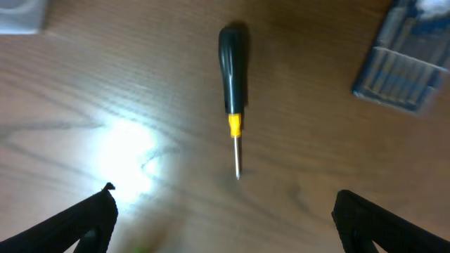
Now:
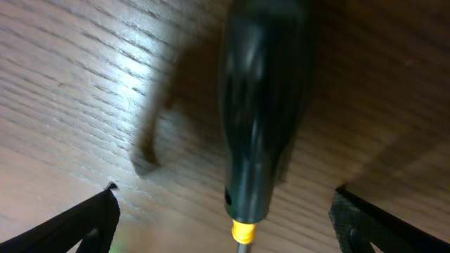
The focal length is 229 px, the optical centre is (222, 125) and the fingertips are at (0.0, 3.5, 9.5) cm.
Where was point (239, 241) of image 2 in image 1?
[233, 135]
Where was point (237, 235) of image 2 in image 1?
[232, 131]
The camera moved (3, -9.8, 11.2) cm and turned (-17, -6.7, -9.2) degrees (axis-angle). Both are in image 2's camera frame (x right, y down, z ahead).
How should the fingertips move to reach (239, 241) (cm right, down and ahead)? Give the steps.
Match in image 1: (233, 135)
Lens distortion: small
Corrected for the turn = (233, 135) rotated by (17, 6.7, 9.2) degrees = (265, 70)
Disparity in y = 70 - 241 = -171 px
Pixels from centre = 70 - 125 = -55 px
Depth = (focal length * move down - pixels from centre * move ahead) / disparity = (229 * (-9.8) - (-55) * 11.2) / (-171) = (-2244.2 - (-616)) / (-171) = -1628.2 / (-171) = 9.5 cm
Right of the camera = (x - centre x) * depth / focal length = (239 - 222) * 9.5 / 229 = 0.7 cm
Down from the camera = (y - centre y) * depth / focal length = (241 - 125) * 9.5 / 229 = 4.8 cm
Offset = (right, down, depth) - fingertips = (0.7, 4.8, 9.5) - (0.0, 3.5, 9.5) = (0.7, 1.3, 0.0) cm
Between the fingers? maybe
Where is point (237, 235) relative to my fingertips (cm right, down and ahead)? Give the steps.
Match in image 1: (232, 131)
Lens distortion: small
Corrected for the turn = (232, 131) rotated by (17, 6.7, 9.2) degrees = (265, 65)
Disparity in y = 65 - 235 = -170 px
Pixels from centre = 65 - 125 = -60 px
Depth = (focal length * move down - pixels from centre * move ahead) / disparity = (229 * (-9.8) - (-60) * 11.2) / (-170) = (-2244.2 - (-672)) / (-170) = -1572.2 / (-170) = 9.2 cm
Right of the camera = (x - centre x) * depth / focal length = (237 - 222) * 9.2 / 229 = 0.6 cm
Down from the camera = (y - centre y) * depth / focal length = (235 - 125) * 9.2 / 229 = 4.4 cm
Offset = (right, down, depth) - fingertips = (0.6, 4.4, 9.2) - (0.0, 3.5, 9.5) = (0.6, 0.9, -0.3) cm
Between the fingers? yes
